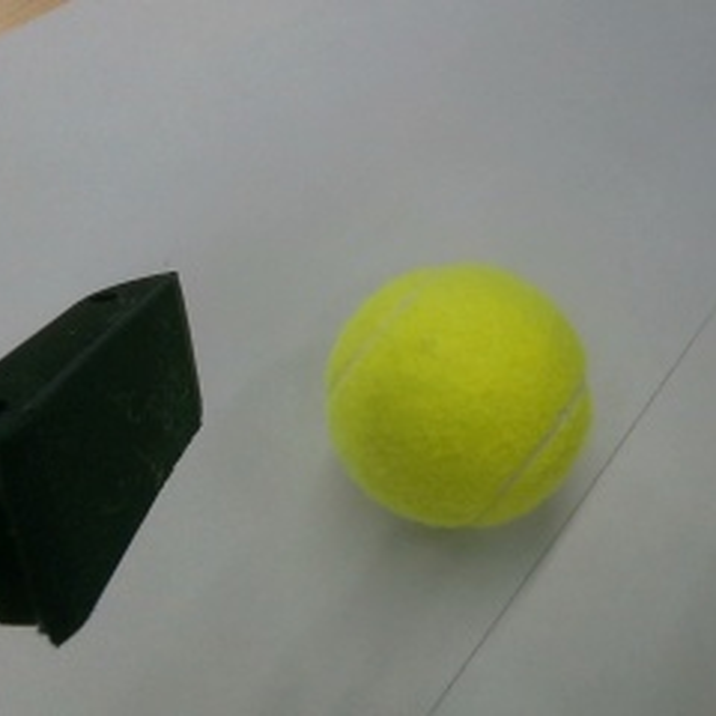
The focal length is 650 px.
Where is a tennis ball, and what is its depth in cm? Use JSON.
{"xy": [460, 410], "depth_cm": 13.5}
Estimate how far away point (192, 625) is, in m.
0.163
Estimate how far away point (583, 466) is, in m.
0.194
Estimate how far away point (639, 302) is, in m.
0.227
